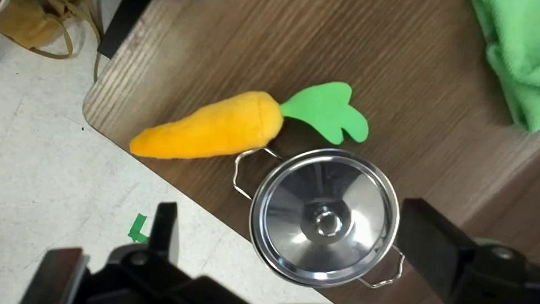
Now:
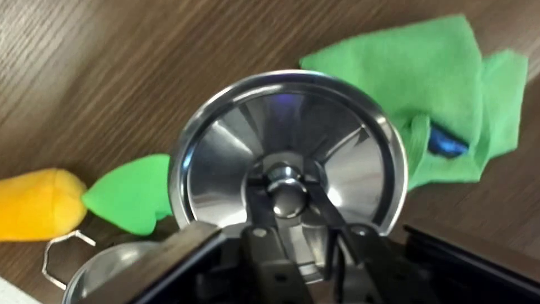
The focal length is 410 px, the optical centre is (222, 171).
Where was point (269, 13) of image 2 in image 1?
out of view
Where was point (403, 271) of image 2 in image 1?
on the gripper
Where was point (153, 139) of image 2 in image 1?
[333, 72]
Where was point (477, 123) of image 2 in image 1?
out of view
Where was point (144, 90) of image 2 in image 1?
[325, 30]
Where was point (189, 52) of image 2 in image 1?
out of view
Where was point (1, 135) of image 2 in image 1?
[206, 80]
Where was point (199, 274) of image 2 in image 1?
on the gripper
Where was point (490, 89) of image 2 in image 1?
out of view
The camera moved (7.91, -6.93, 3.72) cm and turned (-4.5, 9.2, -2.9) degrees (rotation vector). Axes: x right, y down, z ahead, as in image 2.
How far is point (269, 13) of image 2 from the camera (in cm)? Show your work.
Same point in image 1: out of view, so can't triangulate
Estimated depth: about 24.3 cm
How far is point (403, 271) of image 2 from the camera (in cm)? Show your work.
Same point in image 1: it moves with the camera, so can't triangulate
Estimated depth: about 10.0 cm
